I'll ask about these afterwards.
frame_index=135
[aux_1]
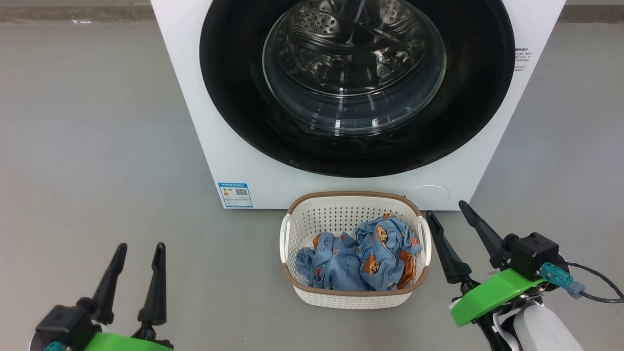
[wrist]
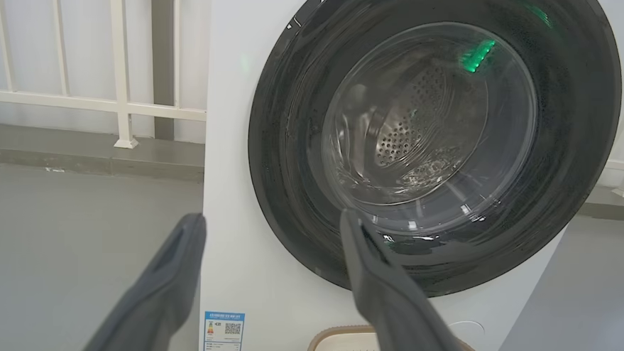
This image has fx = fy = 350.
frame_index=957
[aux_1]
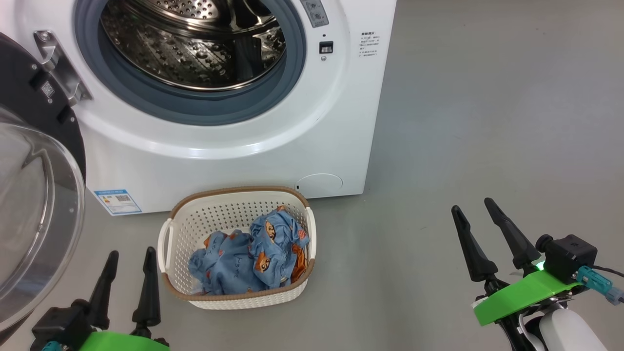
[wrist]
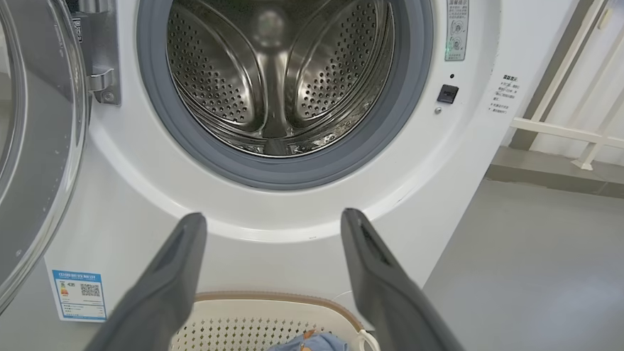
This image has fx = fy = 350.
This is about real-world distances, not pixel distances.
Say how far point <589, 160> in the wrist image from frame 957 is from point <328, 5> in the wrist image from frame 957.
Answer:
about 1329 mm
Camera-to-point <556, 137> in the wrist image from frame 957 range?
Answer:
about 1398 mm
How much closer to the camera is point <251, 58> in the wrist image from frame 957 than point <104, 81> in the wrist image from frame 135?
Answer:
429 mm
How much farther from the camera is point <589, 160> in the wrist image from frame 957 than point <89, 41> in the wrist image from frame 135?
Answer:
405 mm
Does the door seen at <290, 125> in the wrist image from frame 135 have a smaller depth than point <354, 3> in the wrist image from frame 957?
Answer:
yes
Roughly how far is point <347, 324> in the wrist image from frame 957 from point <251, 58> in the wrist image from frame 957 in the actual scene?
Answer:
about 475 mm
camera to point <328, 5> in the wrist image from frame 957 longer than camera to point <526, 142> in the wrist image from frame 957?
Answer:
no
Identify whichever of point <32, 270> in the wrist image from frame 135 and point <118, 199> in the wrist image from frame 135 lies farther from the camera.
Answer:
point <118, 199> in the wrist image from frame 135
